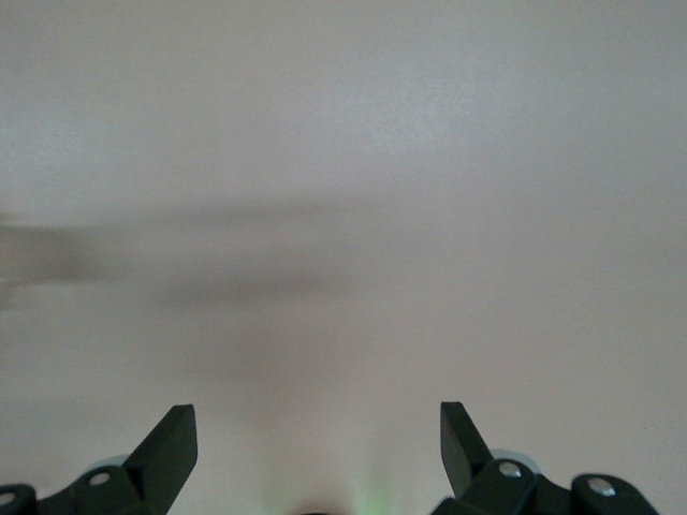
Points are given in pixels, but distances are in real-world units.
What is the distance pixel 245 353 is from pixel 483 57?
20.68 inches

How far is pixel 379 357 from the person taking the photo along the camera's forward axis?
0.628m

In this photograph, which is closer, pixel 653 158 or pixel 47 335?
pixel 653 158

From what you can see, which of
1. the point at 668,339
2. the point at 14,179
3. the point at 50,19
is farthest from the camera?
the point at 668,339

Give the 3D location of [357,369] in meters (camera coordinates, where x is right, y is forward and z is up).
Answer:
(0.018, 0.633, -0.168)

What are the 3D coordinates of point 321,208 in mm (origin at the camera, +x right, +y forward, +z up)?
(-34, 571, 69)

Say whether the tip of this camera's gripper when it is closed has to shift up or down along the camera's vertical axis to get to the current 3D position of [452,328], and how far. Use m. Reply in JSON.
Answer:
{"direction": "down", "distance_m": 0.043}

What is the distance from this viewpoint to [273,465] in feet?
2.229

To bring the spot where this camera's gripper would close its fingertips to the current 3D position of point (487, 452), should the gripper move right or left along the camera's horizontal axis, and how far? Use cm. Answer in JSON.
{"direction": "right", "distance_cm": 5.1}

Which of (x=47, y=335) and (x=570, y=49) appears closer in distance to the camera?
(x=570, y=49)

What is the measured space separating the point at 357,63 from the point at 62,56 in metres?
0.376

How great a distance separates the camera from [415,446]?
66.8 cm

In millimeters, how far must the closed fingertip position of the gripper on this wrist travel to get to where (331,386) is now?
497

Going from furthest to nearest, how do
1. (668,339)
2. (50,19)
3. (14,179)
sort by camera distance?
1. (668,339)
2. (14,179)
3. (50,19)

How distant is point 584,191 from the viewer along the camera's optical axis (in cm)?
56.2

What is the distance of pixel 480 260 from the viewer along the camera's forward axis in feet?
1.928

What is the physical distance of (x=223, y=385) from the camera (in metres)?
0.642

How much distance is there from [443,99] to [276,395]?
493 mm

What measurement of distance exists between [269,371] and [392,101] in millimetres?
428

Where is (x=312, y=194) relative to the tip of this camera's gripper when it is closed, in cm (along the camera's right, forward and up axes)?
(-3.5, 40.3, 14.8)

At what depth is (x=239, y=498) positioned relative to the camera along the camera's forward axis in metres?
0.697

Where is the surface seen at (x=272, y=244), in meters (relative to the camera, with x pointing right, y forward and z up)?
(-0.104, 0.584, 0.021)

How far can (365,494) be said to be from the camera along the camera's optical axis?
692 mm

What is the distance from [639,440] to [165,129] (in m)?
0.855

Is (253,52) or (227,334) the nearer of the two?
(253,52)

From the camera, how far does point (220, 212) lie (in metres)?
0.574

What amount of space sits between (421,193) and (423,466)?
0.444 meters
